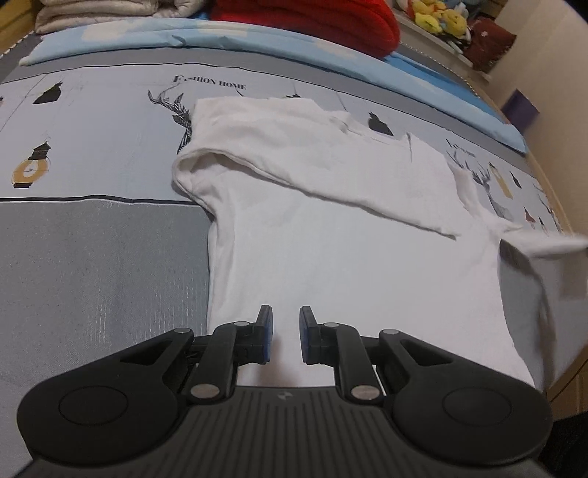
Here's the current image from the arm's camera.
depth from camera for pixel 180,432
Give it in cm. Tell me briefly. Answer: The depth of pixel 180,432 is 4.4 centimetres.
Pixel 262,423 and pixel 79,328: which is further from the camera? Answer in a sentence. Answer: Of the two, pixel 262,423 and pixel 79,328, the farther is pixel 79,328.
I want to know how far pixel 214,376 is from the camera. Give it in cm. Tell me briefly. Answer: Measured from the camera, pixel 214,376 is 6.6 centimetres away.
How far into the scene is pixel 255,69, counting from the camera? Give it in cm. Tell me briefly. Answer: The depth at pixel 255,69 is 44.5 centimetres.
Tell me the distance from the viewpoint to pixel 227,19. Give it in cm. Answer in a sentence. Answer: Relative to the camera, pixel 227,19 sits at a depth of 52.3 centimetres.
Please report the distance between the lens and pixel 376,280. Give it in cm. Tell me briefly. Answer: Pixel 376,280 lies at roughly 29.0 centimetres from the camera.
How far are pixel 376,280 and pixel 255,69 from each other? Give it in cm. Answer in a sentence. Answer: Pixel 255,69 lies at a distance from pixel 376,280 of about 43.8 centimetres.
